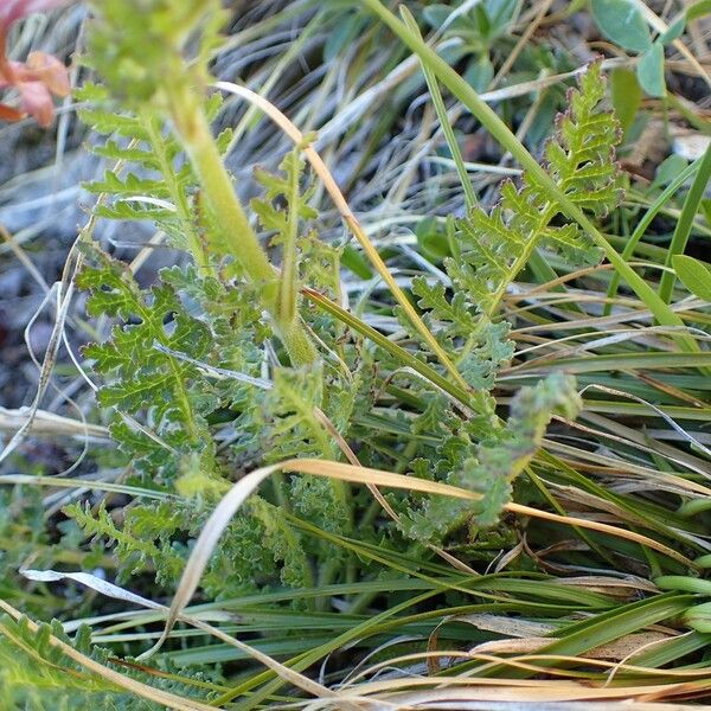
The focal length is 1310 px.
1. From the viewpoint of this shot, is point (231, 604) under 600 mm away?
Yes
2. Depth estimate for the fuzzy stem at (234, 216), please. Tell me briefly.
The fuzzy stem at (234, 216) is at a depth of 209 mm.
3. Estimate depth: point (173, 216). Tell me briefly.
The estimated depth of point (173, 216) from the camera is 246 mm.
